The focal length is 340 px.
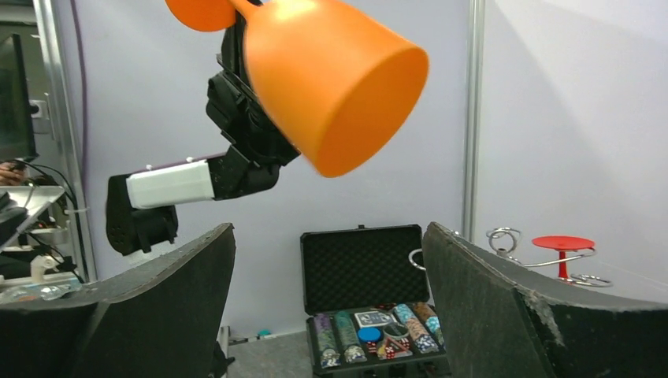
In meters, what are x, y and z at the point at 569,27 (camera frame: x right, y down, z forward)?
(0.494, -0.338, 0.702)

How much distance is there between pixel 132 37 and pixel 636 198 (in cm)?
105.7

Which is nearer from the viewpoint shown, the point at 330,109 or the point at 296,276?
the point at 330,109

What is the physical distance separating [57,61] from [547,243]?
959 millimetres

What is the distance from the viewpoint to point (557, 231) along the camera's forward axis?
0.764 m

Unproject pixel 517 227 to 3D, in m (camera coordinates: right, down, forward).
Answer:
(0.477, 0.096, 0.874)

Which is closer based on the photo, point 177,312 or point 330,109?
point 177,312

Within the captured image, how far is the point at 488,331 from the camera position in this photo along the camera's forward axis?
0.087 m

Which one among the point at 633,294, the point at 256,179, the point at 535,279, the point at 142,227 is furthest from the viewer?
the point at 633,294

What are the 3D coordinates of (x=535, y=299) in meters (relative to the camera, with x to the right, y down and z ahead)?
(0.041, 0.022, 0.068)

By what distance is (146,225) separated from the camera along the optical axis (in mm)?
531

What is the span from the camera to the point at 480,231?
1.009 meters

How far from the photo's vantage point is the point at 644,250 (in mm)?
602

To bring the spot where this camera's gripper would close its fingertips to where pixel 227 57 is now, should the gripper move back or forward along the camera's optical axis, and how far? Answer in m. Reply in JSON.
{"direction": "forward", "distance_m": 0.163}

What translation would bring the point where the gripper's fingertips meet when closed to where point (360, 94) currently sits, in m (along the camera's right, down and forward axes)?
(0.014, -0.060, 0.006)

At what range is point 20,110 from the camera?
1.859ft

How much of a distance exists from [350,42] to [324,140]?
4.7 cm

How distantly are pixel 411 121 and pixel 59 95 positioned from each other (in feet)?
2.708

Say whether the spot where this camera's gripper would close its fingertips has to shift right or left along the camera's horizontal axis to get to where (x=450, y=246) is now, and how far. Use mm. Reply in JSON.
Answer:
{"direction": "right", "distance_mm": 42}

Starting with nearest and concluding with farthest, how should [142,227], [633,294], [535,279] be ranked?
1. [535,279]
2. [142,227]
3. [633,294]

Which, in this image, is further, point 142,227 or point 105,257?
point 105,257

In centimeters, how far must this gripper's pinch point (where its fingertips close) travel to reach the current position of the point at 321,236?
75.1

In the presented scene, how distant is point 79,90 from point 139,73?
0.415 ft

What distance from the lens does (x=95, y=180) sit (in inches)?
30.35

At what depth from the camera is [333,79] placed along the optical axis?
0.152 meters

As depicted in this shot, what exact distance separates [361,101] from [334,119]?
0.054 ft

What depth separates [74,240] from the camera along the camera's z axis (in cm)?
75.7
